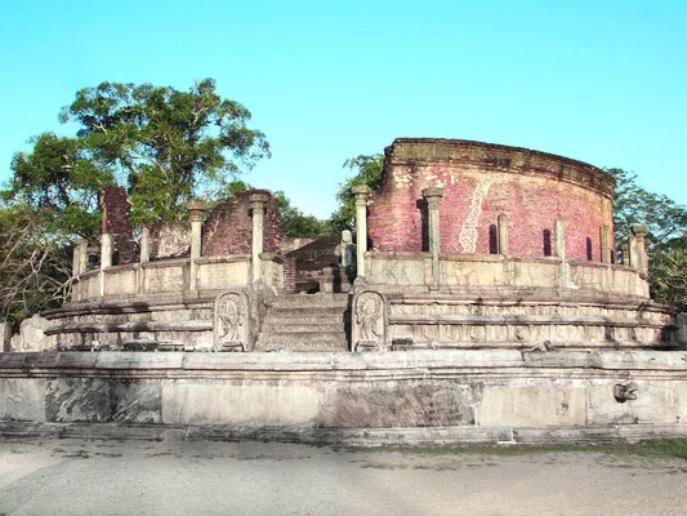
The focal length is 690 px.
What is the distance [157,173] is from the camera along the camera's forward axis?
33.4m

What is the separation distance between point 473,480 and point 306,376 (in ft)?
6.11

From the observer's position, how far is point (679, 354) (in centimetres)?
656

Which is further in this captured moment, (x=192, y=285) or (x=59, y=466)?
(x=192, y=285)

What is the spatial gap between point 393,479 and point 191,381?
226 cm

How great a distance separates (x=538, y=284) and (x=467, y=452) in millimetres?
9339

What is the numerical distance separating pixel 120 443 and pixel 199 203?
1017 cm

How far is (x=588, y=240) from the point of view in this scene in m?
21.2

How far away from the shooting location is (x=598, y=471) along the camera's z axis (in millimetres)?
5144

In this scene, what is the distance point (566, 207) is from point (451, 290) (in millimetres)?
8037

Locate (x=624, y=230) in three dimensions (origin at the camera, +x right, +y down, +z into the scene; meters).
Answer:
(15.41, -1.52, 38.31)

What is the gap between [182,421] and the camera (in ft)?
20.2

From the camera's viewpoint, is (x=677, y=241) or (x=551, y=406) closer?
(x=551, y=406)

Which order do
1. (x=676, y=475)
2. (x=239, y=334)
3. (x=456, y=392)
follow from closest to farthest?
1. (x=676, y=475)
2. (x=456, y=392)
3. (x=239, y=334)

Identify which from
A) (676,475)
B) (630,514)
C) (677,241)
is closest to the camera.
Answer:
(630,514)

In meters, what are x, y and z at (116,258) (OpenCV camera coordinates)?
(-7.52, 0.02, 22.90)

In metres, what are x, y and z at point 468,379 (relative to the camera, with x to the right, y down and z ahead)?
(1.10, 1.07, 6.13)

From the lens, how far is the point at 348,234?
2035 cm

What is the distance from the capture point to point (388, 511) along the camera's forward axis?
4.09m

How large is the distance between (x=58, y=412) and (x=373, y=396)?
2.92 meters

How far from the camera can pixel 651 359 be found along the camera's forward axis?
645 cm

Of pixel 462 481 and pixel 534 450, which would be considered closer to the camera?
pixel 462 481

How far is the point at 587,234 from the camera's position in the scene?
21.0 metres
